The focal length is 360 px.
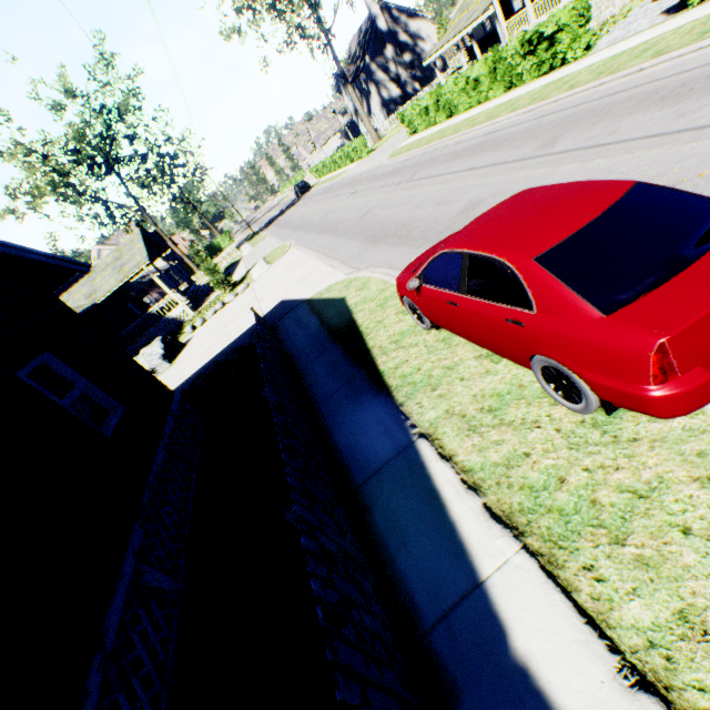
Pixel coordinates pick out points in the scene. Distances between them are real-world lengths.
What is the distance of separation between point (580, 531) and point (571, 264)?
7.13ft

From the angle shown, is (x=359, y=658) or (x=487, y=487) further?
(x=487, y=487)

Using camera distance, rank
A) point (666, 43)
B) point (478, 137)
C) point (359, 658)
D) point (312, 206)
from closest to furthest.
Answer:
point (359, 658), point (666, 43), point (478, 137), point (312, 206)

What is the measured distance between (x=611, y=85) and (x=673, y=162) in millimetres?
6460

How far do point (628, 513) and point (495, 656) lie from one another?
1.46m

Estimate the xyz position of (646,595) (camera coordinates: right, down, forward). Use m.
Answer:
(1.93, 1.59, 2.36)

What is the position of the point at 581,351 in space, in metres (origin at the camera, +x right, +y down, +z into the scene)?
(1.85, -0.03, 2.89)

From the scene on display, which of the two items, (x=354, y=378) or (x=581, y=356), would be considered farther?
(x=354, y=378)

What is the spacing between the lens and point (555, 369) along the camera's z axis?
3393 mm

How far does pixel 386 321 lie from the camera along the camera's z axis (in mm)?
7348

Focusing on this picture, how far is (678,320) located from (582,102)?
38.0ft

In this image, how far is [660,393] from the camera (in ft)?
8.38

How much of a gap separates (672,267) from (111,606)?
6.38m

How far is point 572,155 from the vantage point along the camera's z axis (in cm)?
811

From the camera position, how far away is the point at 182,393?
11609 mm

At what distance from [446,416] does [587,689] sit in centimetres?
265

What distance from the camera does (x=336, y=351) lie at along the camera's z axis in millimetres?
7715

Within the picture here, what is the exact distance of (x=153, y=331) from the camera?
83.8 feet

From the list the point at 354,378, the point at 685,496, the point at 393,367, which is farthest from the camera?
the point at 354,378

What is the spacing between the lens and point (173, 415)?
315 inches

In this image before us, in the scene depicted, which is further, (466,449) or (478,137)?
(478,137)

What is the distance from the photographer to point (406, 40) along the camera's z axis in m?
43.7

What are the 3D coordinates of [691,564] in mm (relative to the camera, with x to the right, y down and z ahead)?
(2217, 1377, 2338)
